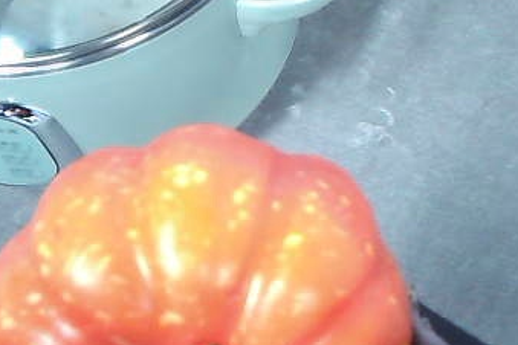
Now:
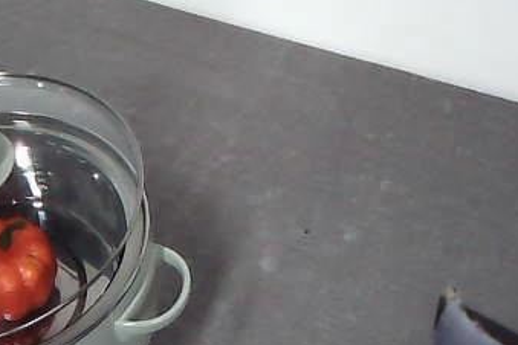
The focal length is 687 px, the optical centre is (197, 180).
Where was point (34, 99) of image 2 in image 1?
out of view
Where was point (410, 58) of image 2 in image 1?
out of view
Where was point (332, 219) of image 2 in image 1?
out of view
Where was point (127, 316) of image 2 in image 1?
out of view
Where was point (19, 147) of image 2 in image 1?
out of view
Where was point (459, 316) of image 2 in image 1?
on the gripper
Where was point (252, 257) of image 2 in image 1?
out of view
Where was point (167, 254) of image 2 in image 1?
out of view
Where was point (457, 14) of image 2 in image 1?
out of view
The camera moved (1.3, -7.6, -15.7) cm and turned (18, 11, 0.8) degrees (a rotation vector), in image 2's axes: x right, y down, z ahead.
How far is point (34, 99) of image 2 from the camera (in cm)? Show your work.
Same point in image 1: out of view, so can't triangulate
Estimated depth ≈ 55.6 cm
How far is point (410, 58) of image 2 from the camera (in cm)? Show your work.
Same point in image 1: out of view, so can't triangulate
Estimated depth ≈ 83.3 cm
